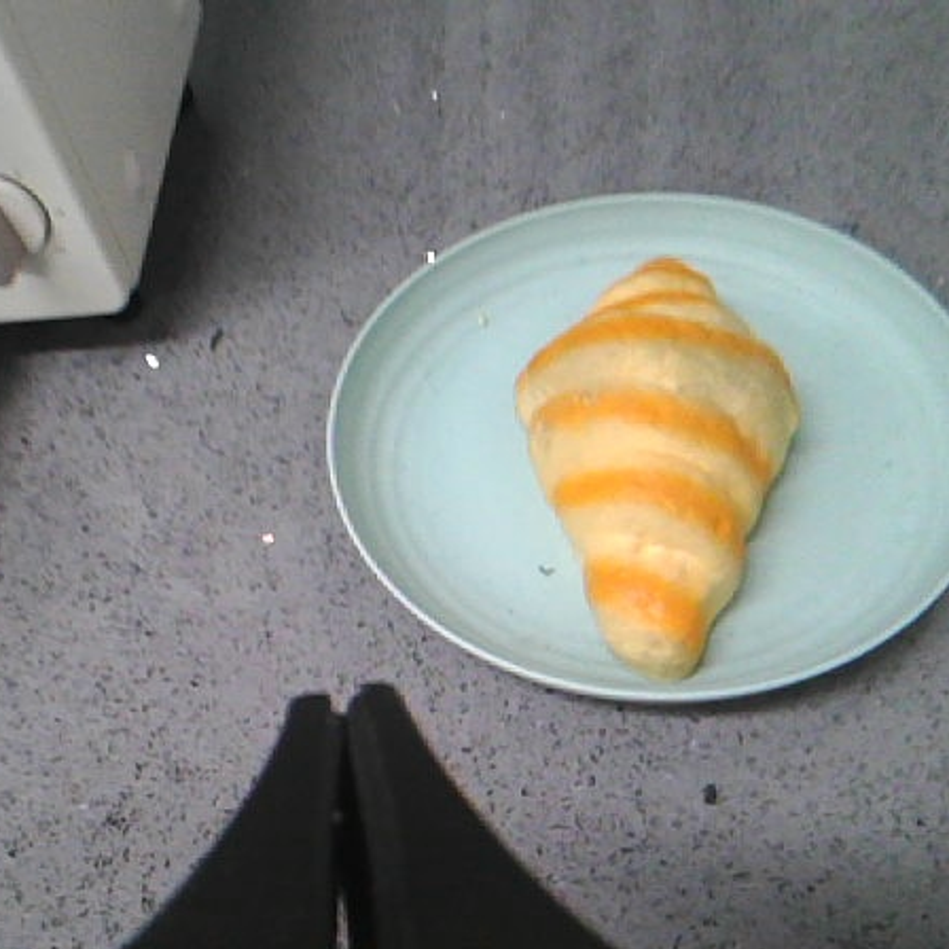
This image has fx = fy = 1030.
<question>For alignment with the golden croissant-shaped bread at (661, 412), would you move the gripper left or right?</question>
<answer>Right, that's it.</answer>
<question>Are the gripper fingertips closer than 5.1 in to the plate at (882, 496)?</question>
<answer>No.</answer>
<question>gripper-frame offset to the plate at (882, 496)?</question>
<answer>It's 6.5 in right, 1.8 in down and 7.8 in forward.</answer>
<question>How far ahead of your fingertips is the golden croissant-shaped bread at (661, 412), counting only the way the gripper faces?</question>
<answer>About 7.5 in along the axis.</answer>
